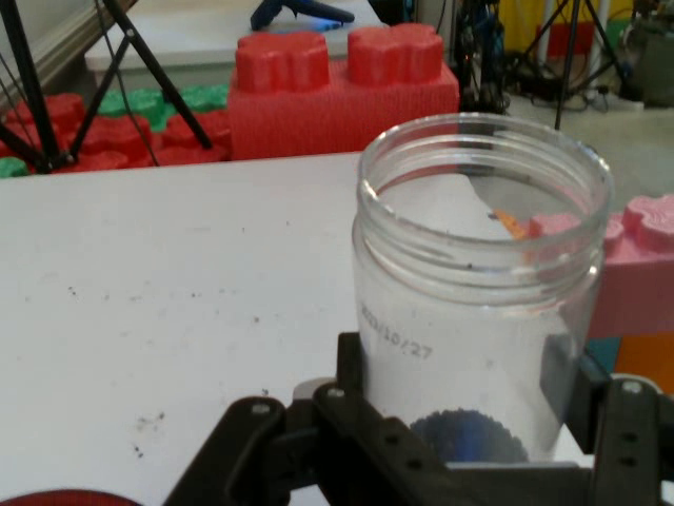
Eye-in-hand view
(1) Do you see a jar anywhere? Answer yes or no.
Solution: yes
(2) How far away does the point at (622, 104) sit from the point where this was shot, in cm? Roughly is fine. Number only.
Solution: 242
